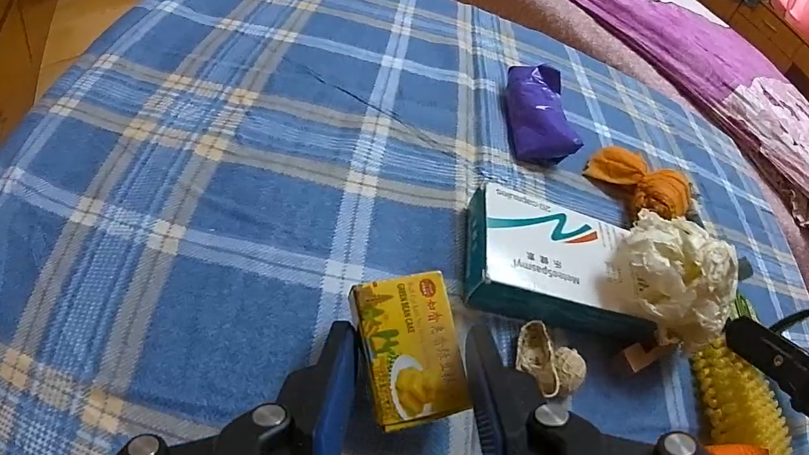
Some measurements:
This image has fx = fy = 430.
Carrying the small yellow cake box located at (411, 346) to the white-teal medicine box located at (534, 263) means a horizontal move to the right in the frame.
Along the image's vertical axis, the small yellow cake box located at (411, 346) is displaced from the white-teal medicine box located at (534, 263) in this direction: down.
